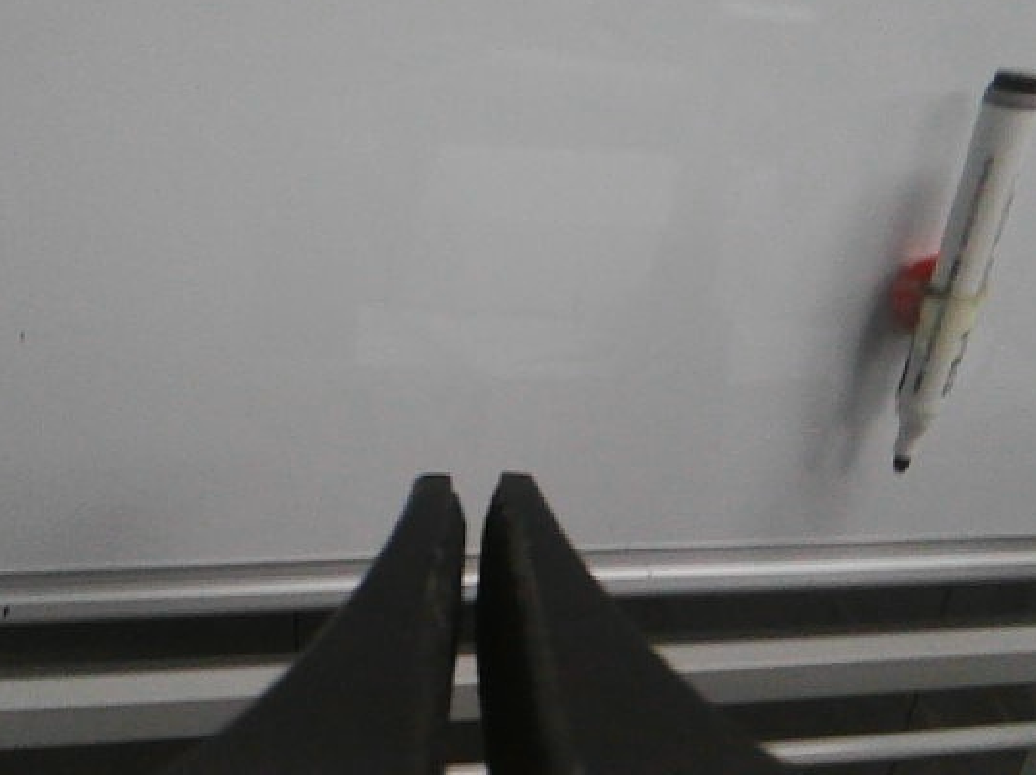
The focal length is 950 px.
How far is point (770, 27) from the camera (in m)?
0.276
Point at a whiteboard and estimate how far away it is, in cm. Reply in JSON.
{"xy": [303, 178], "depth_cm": 27.3}
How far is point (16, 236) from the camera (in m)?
0.267
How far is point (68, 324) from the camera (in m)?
0.278
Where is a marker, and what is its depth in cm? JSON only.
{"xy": [1013, 91], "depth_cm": 26.5}
